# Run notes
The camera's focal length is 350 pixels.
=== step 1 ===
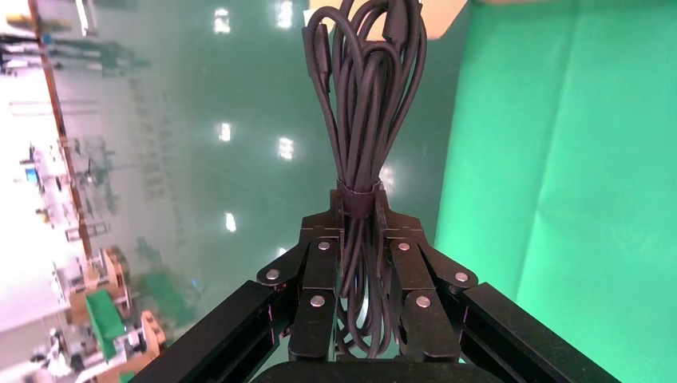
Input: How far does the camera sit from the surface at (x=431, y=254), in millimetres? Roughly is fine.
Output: 121 mm
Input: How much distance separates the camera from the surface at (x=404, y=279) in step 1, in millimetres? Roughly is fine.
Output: 106 mm
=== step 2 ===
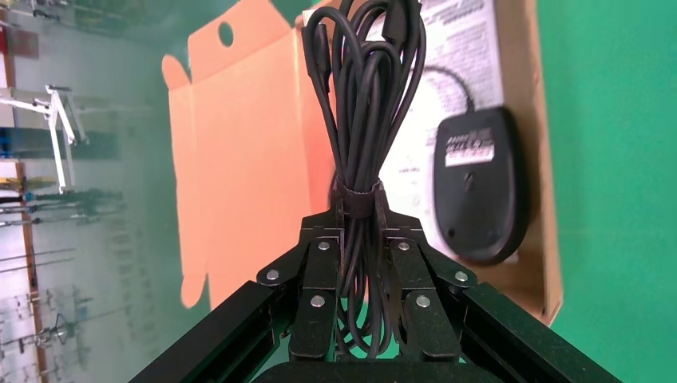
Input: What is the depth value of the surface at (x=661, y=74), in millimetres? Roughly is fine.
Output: 180 mm
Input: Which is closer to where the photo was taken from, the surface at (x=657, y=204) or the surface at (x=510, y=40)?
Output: the surface at (x=657, y=204)
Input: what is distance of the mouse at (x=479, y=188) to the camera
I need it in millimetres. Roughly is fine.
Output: 228 mm
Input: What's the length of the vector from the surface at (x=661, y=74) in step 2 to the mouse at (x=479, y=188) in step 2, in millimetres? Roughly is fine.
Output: 107 mm
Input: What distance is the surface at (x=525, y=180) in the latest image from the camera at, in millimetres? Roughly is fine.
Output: 218 mm
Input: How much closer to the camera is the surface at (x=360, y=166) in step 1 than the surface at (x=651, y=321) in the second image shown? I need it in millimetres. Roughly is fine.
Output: 46 mm
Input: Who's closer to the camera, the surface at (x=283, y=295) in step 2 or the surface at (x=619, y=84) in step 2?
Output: the surface at (x=283, y=295) in step 2
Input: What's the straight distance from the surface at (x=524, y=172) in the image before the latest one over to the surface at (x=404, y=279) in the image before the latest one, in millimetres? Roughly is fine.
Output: 335 mm
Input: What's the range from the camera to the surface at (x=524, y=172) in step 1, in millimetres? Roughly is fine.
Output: 381 mm
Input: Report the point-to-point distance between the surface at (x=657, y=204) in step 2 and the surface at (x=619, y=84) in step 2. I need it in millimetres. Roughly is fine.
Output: 68 mm
